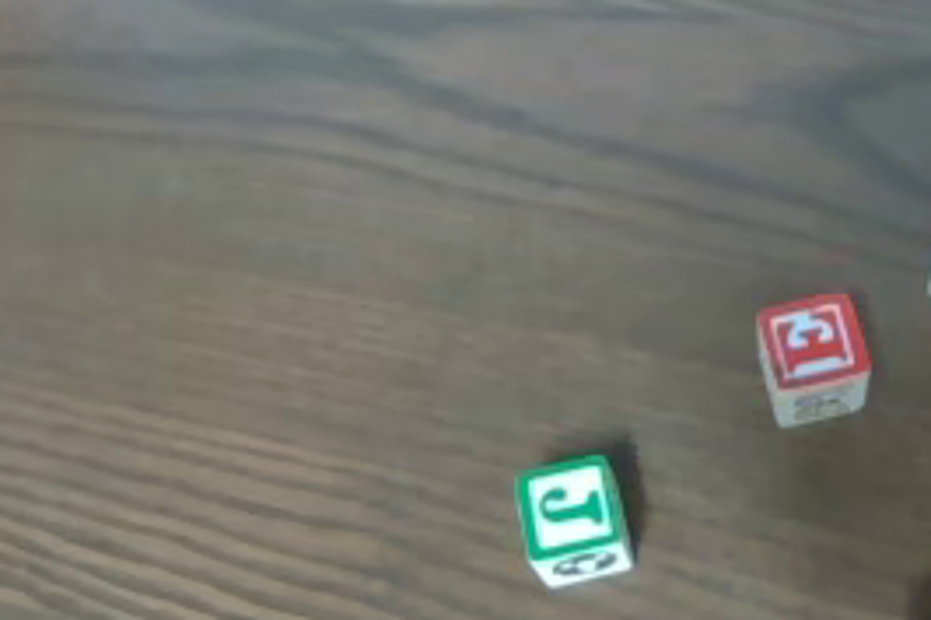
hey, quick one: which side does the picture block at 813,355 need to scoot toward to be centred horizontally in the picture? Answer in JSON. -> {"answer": "left"}
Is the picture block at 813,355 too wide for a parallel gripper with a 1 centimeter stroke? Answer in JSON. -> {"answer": true}
